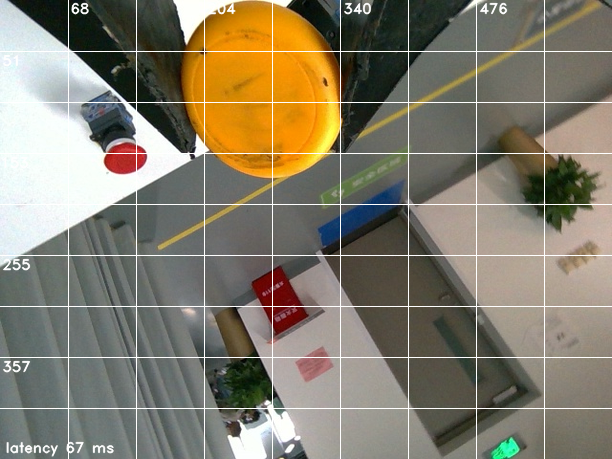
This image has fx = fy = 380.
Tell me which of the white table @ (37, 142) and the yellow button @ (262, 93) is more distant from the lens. The white table
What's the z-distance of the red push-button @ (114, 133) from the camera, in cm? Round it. 35 cm
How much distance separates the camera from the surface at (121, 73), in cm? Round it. 7 cm
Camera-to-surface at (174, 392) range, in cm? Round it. 140 cm
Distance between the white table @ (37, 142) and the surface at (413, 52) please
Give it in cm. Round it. 43 cm
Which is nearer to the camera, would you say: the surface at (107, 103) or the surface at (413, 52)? The surface at (413, 52)
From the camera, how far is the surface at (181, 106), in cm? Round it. 9 cm
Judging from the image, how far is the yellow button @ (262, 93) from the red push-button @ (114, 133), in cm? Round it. 33 cm
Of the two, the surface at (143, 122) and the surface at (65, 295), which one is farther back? The surface at (65, 295)
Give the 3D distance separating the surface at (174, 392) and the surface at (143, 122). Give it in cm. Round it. 126 cm
